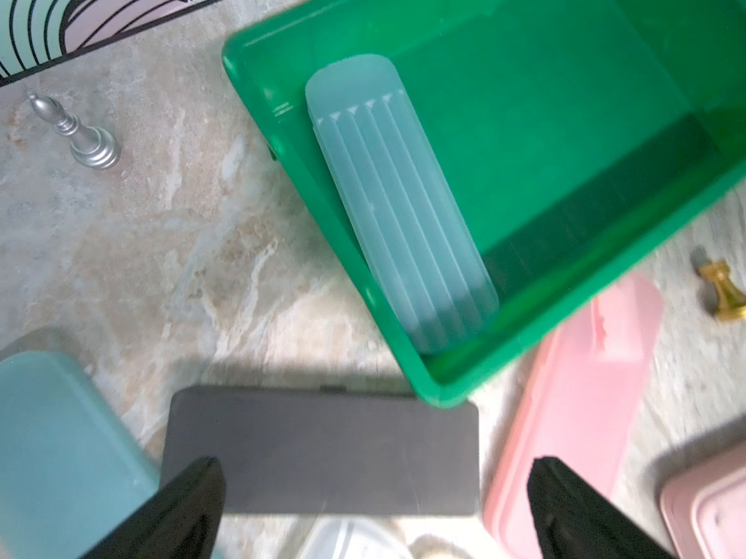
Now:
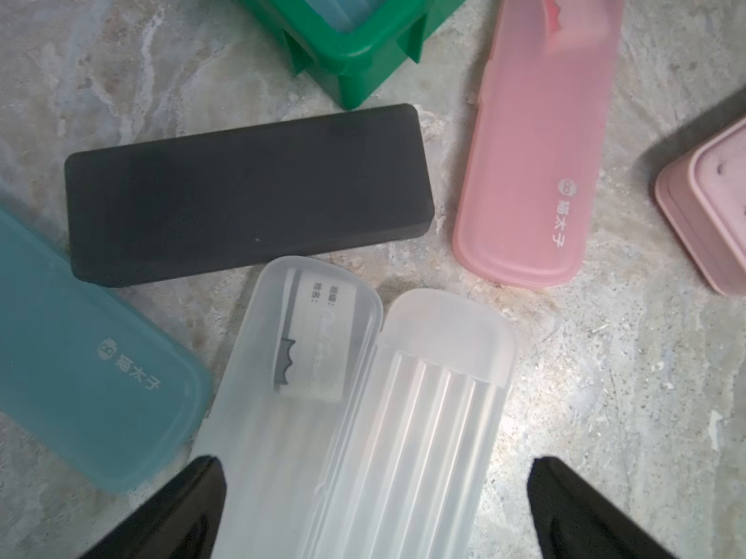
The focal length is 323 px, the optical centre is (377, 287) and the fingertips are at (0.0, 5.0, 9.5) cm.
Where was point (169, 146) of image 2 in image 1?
[264, 395]
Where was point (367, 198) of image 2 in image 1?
[424, 483]
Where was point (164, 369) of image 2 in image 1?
out of view
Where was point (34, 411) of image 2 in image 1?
out of view
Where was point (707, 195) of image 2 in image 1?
[705, 538]
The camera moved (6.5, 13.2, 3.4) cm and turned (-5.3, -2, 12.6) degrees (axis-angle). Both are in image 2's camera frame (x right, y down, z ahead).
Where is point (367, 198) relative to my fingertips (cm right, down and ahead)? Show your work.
Match in image 1: (424, 483)
Lens distortion: small, but non-square pixels can throw off triangulation
Depth by eye ≈ 18.2 cm
Right of the camera ≈ -0.6 cm
Down from the camera ≈ -4.7 cm
From the fingertips = (right, down, depth) - fingertips = (-0.6, -4.7, 18.2) - (0.0, 5.0, 9.5) = (-0.6, -9.7, 8.7) cm
Is that point where the fingertips would close? no
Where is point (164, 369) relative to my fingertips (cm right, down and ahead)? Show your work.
Match in image 1: out of view, so can't triangulate
Depth by eye ≈ 17.9 cm
Right of the camera ≈ -11.9 cm
Down from the camera ≈ 4.3 cm
From the fingertips = (right, down, depth) - fingertips = (-11.9, 4.3, 17.9) - (0.0, 5.0, 9.5) = (-11.9, -0.7, 8.4) cm
Is that point where the fingertips would close? no
